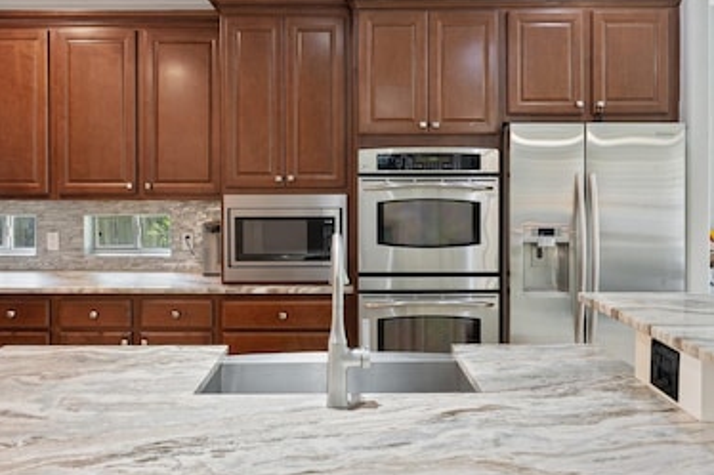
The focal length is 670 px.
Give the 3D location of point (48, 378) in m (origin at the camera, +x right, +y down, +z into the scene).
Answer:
(-0.76, 0.35, 1.62)

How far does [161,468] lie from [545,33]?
10.3 ft

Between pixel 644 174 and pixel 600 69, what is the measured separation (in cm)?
59

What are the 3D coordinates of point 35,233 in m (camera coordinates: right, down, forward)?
(-2.02, -0.02, 4.12)

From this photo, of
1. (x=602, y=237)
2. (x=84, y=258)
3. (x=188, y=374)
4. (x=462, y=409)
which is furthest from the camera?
(x=84, y=258)

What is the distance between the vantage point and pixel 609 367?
1.79 m

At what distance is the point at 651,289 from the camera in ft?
11.5

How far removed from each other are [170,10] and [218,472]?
3.34 meters

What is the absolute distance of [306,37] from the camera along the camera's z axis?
3.59 meters

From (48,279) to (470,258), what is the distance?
235 cm

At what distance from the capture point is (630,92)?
358 centimetres

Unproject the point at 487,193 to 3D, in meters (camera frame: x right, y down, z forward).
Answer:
(0.67, -0.23, 3.51)

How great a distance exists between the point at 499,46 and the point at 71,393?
2.83 m

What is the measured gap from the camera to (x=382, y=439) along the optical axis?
4.09ft

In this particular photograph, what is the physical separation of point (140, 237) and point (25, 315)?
3.02 feet

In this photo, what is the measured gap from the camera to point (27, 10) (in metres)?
3.73

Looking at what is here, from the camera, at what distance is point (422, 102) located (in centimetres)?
354

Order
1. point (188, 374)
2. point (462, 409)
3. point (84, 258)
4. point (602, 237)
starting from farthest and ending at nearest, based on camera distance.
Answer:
1. point (84, 258)
2. point (602, 237)
3. point (188, 374)
4. point (462, 409)

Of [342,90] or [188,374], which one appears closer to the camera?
[188,374]

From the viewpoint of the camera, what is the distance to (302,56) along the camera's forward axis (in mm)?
3593

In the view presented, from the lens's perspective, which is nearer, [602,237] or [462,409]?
[462,409]

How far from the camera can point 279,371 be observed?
1948mm

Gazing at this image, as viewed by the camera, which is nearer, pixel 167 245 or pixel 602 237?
pixel 602 237
